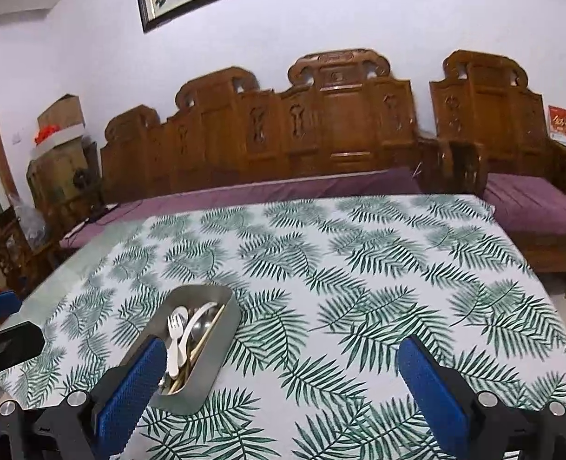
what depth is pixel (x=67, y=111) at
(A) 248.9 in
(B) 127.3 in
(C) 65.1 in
(C)
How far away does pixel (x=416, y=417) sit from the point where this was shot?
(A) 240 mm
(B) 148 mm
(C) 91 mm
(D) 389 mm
(A)
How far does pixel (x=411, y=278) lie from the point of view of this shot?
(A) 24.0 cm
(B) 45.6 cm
(B)
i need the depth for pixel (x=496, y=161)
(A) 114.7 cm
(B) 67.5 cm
(A)
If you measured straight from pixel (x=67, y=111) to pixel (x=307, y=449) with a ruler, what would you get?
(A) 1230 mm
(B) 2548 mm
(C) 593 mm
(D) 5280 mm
(B)
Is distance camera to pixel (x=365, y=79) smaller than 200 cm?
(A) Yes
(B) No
(A)
